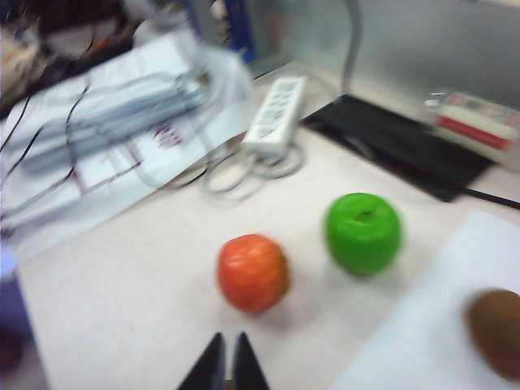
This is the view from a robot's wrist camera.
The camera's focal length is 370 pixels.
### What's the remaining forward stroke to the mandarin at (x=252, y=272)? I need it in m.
0.182

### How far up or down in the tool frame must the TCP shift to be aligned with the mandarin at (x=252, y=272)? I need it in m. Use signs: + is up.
-0.151

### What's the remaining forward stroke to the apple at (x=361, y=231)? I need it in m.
0.212

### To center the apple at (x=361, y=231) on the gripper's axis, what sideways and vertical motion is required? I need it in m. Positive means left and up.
(-0.094, -0.126)

